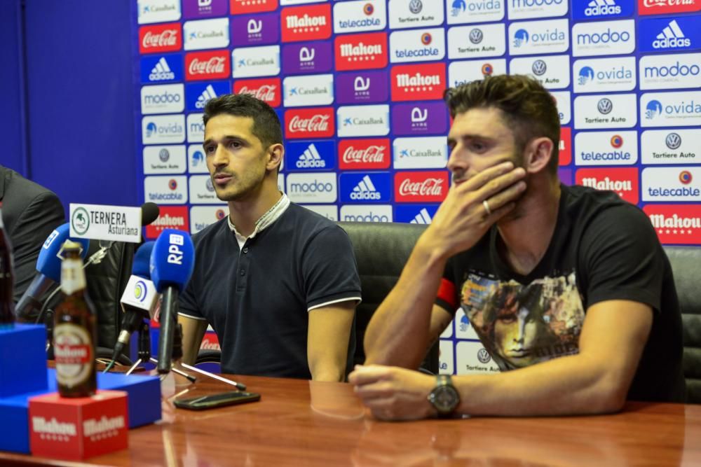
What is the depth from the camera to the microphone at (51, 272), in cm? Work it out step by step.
Edges: (80, 238), (17, 319)
Actual size across the view ≈ 22.0 cm
Size in the image = √((80 - 17)² + (319 - 238)²) = 103 px
Focal length ≈ 930 px
Distance = focal length × actual size / size in the image = 930 × 22.0 / 103 = 198.6 cm
